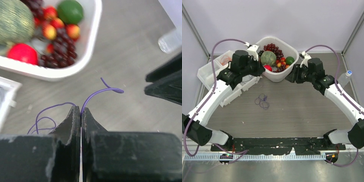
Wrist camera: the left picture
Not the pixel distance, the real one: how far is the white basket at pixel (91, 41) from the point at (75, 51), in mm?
About 109 mm, straight-line.
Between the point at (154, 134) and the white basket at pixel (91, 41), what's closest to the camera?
Should be the point at (154, 134).
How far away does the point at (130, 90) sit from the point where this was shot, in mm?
I'd say 512 mm.
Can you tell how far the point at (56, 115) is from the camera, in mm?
About 418 mm.
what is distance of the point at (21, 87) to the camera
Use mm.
About 405 mm from the camera.
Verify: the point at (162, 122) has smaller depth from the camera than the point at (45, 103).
Nope.
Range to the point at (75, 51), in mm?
The depth is 441 mm.
